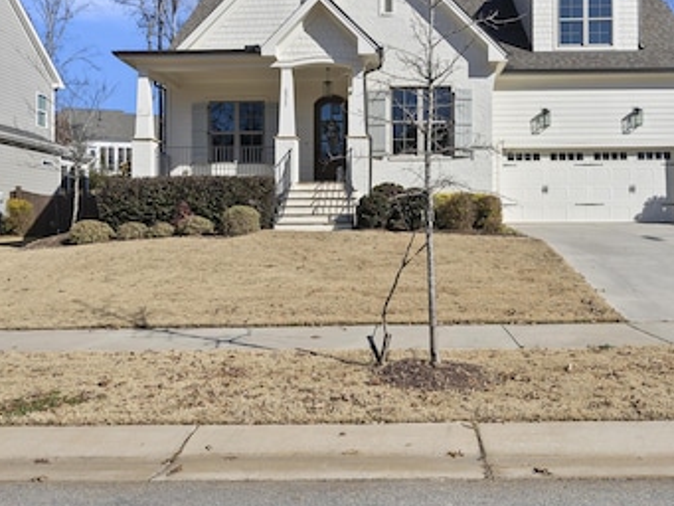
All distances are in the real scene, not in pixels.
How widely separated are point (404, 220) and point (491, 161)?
4103 mm

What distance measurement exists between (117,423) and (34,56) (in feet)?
96.6

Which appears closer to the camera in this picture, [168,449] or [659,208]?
[168,449]

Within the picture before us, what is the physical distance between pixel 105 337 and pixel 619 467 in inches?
253

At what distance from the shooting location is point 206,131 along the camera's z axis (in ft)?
70.5

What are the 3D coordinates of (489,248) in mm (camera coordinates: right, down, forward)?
(3044, -104, 14350)

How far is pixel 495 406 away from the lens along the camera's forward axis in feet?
18.9

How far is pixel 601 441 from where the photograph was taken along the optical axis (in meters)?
5.03

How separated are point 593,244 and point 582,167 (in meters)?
6.55

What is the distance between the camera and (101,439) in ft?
17.6

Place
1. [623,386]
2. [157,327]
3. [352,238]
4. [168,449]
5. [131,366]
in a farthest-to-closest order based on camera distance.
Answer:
[352,238] > [157,327] > [131,366] > [623,386] > [168,449]

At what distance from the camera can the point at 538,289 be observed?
1096 cm

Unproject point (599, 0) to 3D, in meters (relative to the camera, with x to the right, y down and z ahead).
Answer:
(8.04, -7.70, 21.61)

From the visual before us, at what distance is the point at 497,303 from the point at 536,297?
0.72 meters

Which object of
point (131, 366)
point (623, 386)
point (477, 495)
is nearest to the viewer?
point (477, 495)

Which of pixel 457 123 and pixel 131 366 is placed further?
pixel 457 123

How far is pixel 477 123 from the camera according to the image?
63.0 feet

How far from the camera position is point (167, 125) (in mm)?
21605

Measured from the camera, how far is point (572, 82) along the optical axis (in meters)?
20.9

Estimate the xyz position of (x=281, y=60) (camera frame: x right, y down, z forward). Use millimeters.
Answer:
(-1408, -4970, 18663)

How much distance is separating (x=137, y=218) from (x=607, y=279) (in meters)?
10.6

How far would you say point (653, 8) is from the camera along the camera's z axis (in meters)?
23.4

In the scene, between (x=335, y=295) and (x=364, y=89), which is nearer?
(x=335, y=295)
